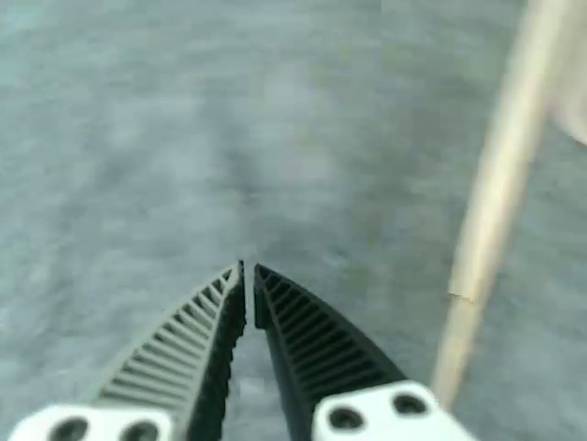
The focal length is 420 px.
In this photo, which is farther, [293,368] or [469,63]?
[469,63]

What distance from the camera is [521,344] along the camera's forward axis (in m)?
0.165

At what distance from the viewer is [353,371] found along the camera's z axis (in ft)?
0.278

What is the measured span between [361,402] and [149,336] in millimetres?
48

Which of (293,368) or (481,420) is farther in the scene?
(481,420)

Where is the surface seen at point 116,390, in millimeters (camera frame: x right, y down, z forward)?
(-33, 33, 81)

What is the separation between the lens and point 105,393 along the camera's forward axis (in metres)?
0.081

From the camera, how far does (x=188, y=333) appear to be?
9.6 centimetres

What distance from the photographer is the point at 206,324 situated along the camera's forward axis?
10.2 centimetres

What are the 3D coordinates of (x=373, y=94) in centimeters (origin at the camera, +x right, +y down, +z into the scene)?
(3.7, -5.2, 17.4)

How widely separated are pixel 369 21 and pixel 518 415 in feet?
0.557

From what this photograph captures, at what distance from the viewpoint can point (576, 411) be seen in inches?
6.51

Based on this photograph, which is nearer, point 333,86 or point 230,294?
point 230,294

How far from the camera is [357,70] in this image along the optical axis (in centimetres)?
17.4

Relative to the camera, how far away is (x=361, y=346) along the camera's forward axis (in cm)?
8.9

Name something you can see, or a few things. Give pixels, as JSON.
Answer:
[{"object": "blurred stick", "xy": [495, 211]}]

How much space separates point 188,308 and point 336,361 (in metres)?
0.041

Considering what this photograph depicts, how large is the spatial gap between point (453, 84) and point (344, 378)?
139 millimetres
